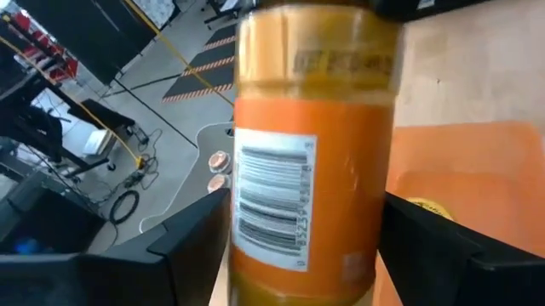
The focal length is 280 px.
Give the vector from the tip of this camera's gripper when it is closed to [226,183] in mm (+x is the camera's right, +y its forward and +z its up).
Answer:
(-75, 269, -19)

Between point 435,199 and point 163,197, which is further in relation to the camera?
point 163,197

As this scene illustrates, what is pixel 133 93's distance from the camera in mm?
3936

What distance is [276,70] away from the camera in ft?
0.21

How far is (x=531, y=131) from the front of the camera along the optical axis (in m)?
0.22

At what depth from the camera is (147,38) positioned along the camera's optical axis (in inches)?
201.46

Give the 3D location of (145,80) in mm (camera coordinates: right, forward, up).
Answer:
(-1875, 3973, 1094)

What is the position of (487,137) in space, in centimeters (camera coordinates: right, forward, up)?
(19.8, 25.4, 1.7)

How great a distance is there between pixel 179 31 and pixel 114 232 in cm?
403.4

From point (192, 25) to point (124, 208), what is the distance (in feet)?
12.20

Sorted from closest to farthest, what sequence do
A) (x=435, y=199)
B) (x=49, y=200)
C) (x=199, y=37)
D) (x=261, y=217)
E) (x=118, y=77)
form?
(x=261, y=217)
(x=435, y=199)
(x=49, y=200)
(x=199, y=37)
(x=118, y=77)

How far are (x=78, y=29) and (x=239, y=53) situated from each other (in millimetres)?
5440

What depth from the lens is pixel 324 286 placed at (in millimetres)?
70

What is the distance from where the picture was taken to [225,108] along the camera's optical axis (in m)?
2.41

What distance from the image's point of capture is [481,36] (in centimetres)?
41.5

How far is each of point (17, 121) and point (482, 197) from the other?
10.385 ft

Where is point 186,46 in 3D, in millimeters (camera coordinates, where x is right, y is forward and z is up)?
(-1326, 4109, 1639)

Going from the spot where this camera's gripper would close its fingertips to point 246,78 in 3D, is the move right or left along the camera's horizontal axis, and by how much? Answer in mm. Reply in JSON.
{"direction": "left", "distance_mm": 17}

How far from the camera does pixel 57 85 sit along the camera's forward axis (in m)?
2.50

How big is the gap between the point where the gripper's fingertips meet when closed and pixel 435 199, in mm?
246

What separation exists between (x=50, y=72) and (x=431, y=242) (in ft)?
10.57

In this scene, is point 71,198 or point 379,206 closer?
point 379,206

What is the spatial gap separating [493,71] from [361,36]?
1.360 ft

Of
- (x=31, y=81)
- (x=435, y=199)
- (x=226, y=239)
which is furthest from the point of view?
(x=31, y=81)

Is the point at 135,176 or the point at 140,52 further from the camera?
the point at 140,52

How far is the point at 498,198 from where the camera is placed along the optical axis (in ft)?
0.87

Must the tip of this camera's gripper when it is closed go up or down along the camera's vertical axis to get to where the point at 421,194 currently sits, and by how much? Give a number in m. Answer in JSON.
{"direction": "down", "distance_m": 0.023}
